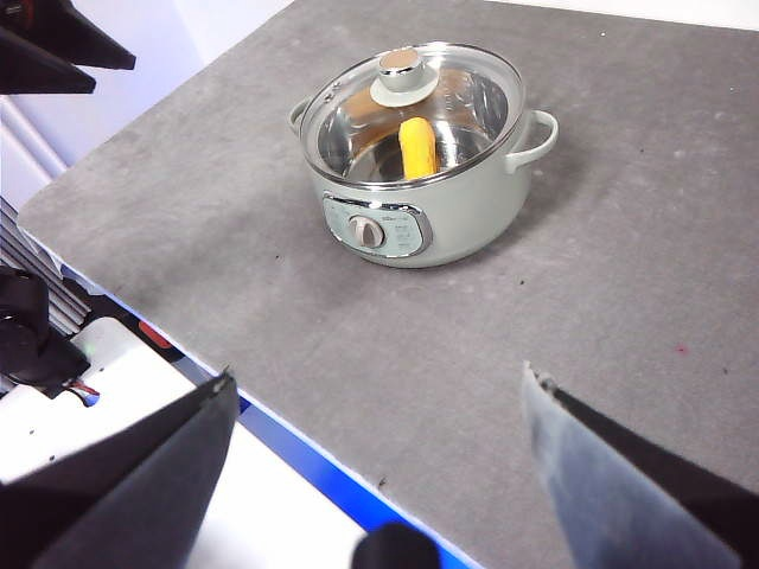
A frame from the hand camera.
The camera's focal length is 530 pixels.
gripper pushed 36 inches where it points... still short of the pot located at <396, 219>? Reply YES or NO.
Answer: NO
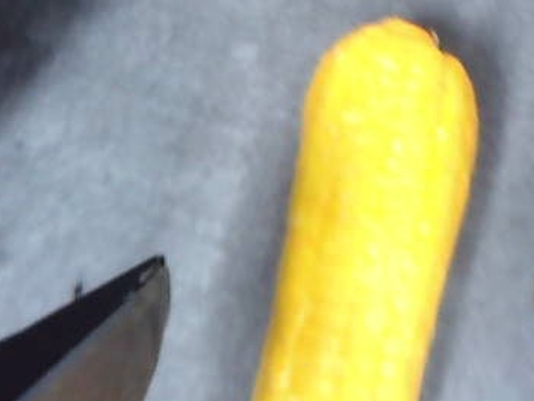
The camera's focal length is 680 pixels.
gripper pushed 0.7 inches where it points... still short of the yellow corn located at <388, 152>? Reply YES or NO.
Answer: YES
